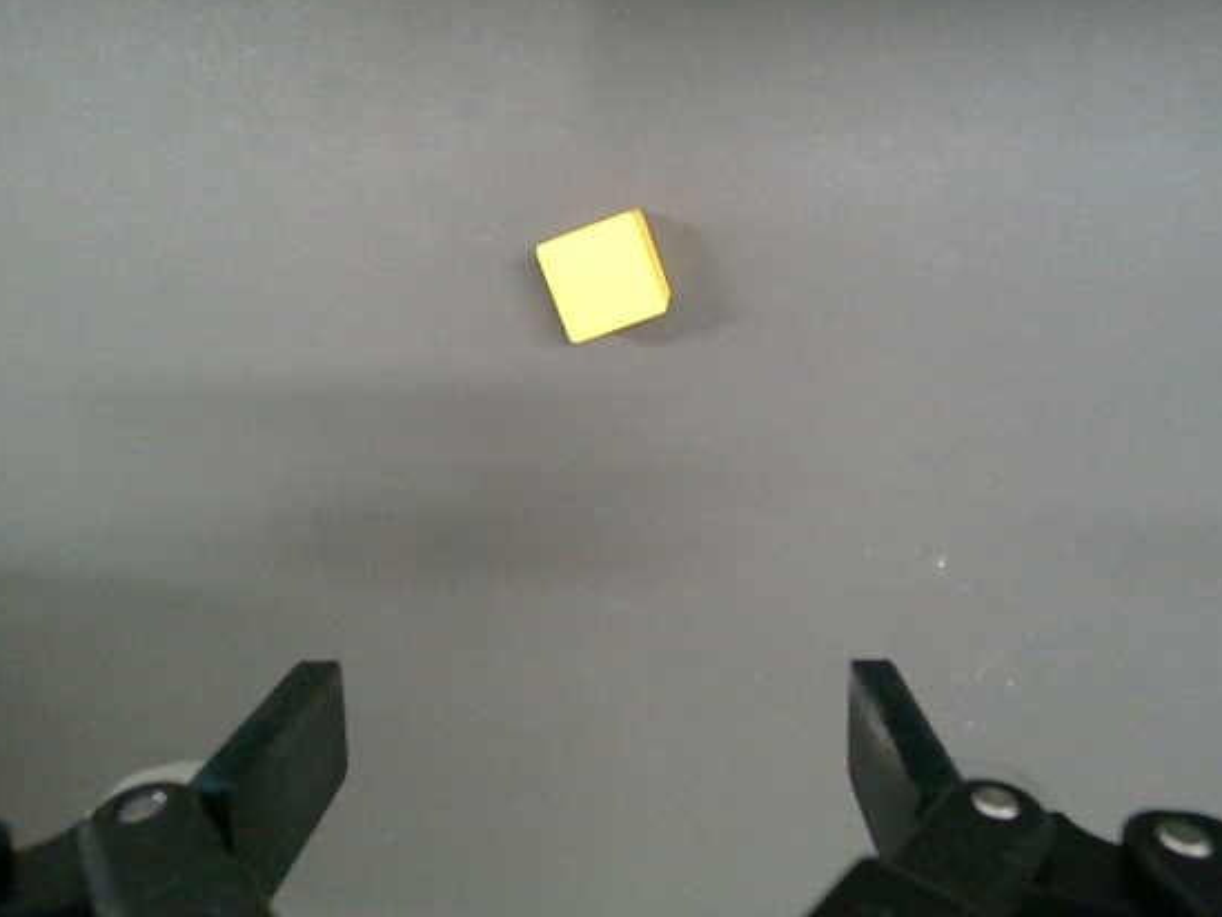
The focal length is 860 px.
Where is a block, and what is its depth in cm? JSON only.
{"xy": [602, 270], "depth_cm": 40.9}
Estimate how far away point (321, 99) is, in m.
0.45
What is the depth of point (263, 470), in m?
0.50
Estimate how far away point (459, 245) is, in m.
0.47
